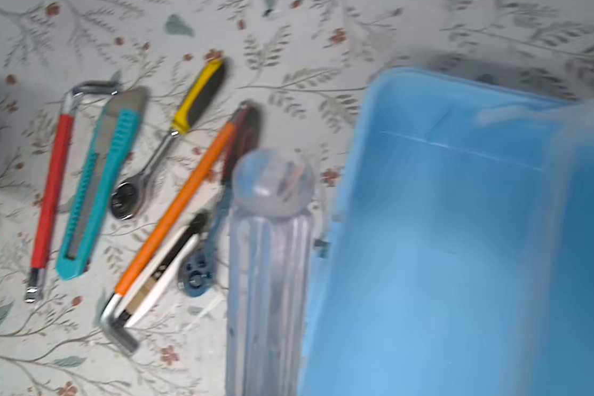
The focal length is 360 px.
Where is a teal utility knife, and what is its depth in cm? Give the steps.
Position in the image: (125, 105)
Opposite edges: (62, 277), (130, 90)
Size in pixels = √((130 − 62)² + (277 − 90)²) = 199 px
Real size ≈ 15.7 cm
Distance from the camera = focal length × real size ÷ size in pixels = 360 × 15.7 ÷ 199 = 28.4 cm
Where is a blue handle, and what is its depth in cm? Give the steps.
Position in the image: (69, 266)
Opposite edges: (62, 277), (123, 110)
Size in pixels = √((123 − 62)² + (277 − 110)²) = 178 px
Real size ≈ 13.9 cm
Distance from the camera = focal length × real size ÷ size in pixels = 360 × 13.9 ÷ 178 = 28.1 cm
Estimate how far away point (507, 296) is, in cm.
25.1
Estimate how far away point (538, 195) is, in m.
0.26
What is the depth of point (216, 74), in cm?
29.6
